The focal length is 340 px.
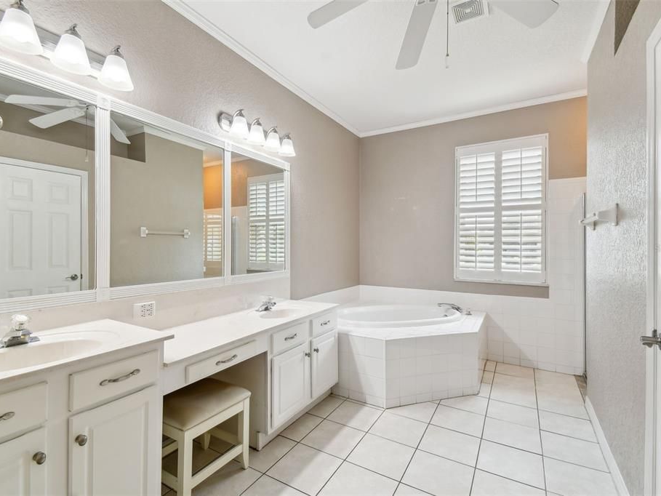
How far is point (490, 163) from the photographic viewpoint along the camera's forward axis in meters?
3.73

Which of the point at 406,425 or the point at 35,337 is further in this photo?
the point at 406,425

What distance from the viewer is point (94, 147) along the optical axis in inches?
66.2

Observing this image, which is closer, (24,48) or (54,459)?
(54,459)

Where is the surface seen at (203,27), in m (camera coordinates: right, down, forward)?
(-0.85, -1.47, 2.26)

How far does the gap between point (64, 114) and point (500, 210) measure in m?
3.70

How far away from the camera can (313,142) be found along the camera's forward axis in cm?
347

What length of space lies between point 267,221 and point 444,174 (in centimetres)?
226

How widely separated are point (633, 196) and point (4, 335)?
2809mm

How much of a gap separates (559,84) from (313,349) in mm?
3261

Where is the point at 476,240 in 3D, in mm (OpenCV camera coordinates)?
(1605, -84, 3792)

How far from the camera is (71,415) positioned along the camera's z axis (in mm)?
1160

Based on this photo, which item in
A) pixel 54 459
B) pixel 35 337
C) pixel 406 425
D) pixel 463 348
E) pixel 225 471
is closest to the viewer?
pixel 54 459

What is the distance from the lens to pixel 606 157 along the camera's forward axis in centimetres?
207

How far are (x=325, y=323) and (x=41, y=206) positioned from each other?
188 cm

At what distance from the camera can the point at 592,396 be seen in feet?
8.23

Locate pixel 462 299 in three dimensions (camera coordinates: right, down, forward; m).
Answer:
(1.48, 0.58, 3.87)

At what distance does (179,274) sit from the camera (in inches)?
83.0

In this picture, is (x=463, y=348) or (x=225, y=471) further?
(x=463, y=348)

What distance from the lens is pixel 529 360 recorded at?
3581 millimetres

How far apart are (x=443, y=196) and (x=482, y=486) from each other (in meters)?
2.88

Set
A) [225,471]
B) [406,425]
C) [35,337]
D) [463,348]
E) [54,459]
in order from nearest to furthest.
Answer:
[54,459] → [35,337] → [225,471] → [406,425] → [463,348]

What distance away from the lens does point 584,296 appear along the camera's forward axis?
10.9 ft
